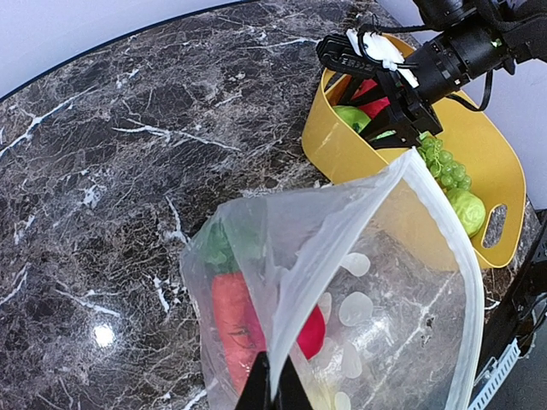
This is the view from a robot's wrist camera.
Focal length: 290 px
Okay, the surface at (174,243) versus the surface at (412,94): which one's closer to the camera?
[1] the surface at (412,94)
[2] the surface at (174,243)
1
So how far away from us is the surface at (260,142) in this picture?
[1] 0.26 m
[2] 0.37 m
2
The surface at (260,142) is how far from the surface at (412,94)?
[1] 0.20 m
[2] 0.13 m
1
How far away from the viewer does the surface at (481,224) sit?
[1] 0.22 m
[2] 0.15 m
[3] 0.33 m
[4] 0.49 m
3
I'm wondering how far the surface at (488,330) is from the surface at (481,224).
[1] 0.12 m
[2] 0.19 m
[3] 0.08 m
2
